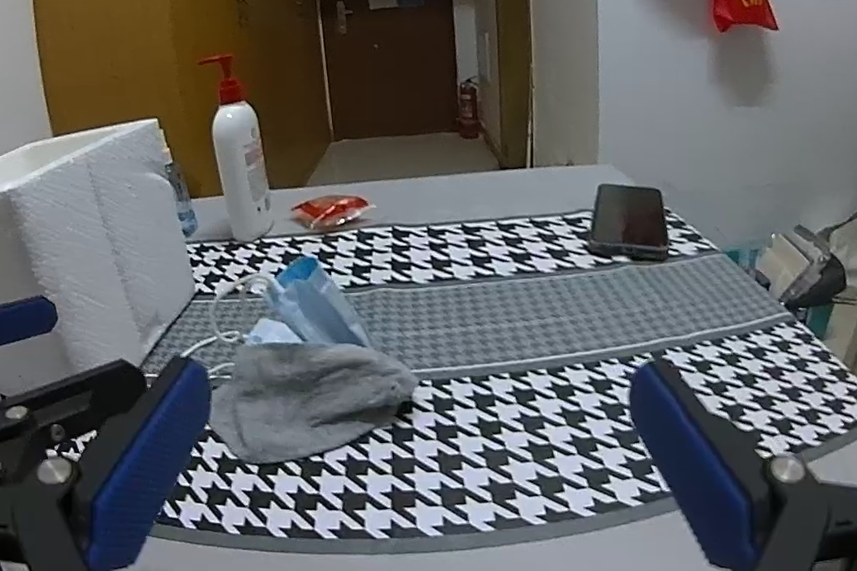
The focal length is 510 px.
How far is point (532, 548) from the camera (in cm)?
18.9
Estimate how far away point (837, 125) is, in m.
1.381
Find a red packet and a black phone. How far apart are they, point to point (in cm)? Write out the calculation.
Red packet: at (331, 210), depth: about 53.3 cm
Black phone: at (630, 221), depth: about 47.7 cm
Gap across the image: about 30.5 cm
Depth gap = 53.3 - 47.7 = 5.6 cm
Total distance = sqrt(gap across the image^2 + depth gap^2) = sqrt(30.5^2 + 5.6^2) = 31.0 cm
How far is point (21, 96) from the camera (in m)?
1.291
